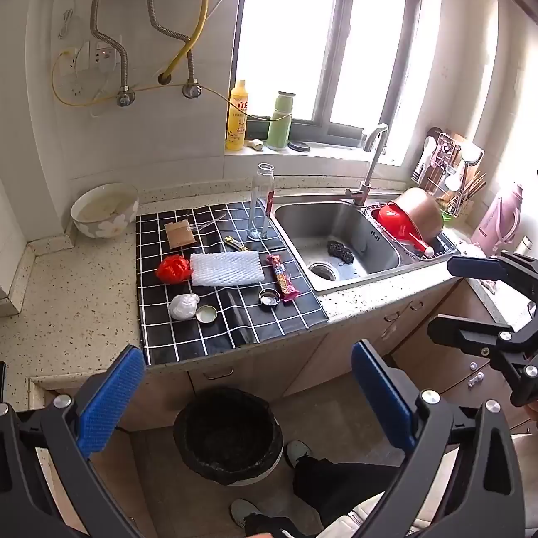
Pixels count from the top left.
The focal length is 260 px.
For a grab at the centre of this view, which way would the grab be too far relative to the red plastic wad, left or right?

right

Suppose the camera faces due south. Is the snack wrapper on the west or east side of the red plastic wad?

west

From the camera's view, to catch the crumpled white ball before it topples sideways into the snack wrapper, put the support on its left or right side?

right

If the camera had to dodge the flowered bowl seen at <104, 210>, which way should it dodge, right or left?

right

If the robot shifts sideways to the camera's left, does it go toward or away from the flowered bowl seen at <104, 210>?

toward

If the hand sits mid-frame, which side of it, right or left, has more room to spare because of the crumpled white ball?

right

